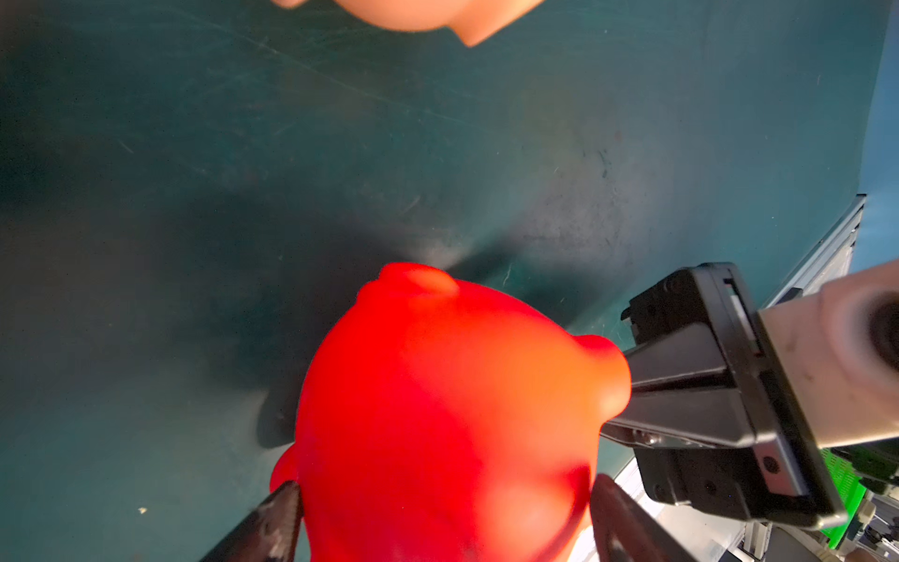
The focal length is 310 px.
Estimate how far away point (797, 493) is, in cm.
12.7
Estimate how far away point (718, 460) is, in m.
0.147
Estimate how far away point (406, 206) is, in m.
0.142
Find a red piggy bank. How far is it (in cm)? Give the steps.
Pixel: (457, 401)
Edges: (302, 390), (590, 488)
Apparent size = √((590 − 302)² + (488 − 390)²) = 304 px
Actual size ≈ 8.8 cm
Distance = focal length × actual size ÷ apparent size = 310 × 8.8 ÷ 304 = 9.0 cm
